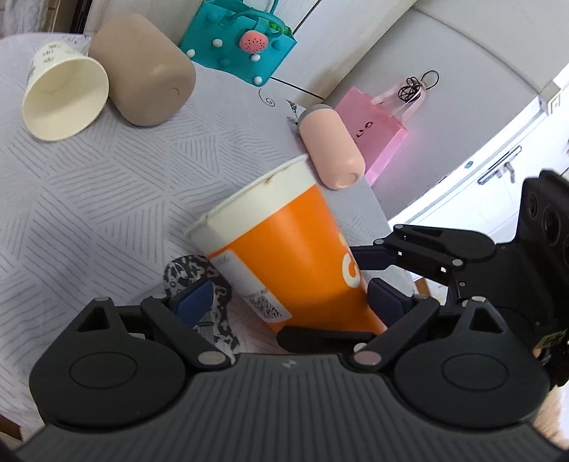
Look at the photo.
Operator: Out of pixel <176, 29> and pixel <428, 107>, which is closer in?
Robot: pixel <176, 29>
Operator: Out of pixel <377, 251> and the pink bag seen at <377, 132>, which is closer in?
Robot: pixel <377, 251>
Operator: Out of pixel <124, 312> and pixel <89, 66>, which is closer in?
Robot: pixel <124, 312>
Operator: What's the depth of pixel <454, 172> in this frame? (Unit: m) No need to be exact. Just the number.
Robot: 0.67
Operator: Can you tell how far pixel <445, 109> is from the camera? (Unit: m) No need to be exact. Just the number.
Robot: 0.68
Operator: How long would a straight line from pixel <377, 251> to the pink bag seen at <377, 132> be? (Unit: m) No need to be exact. Just the number.
Robot: 0.74
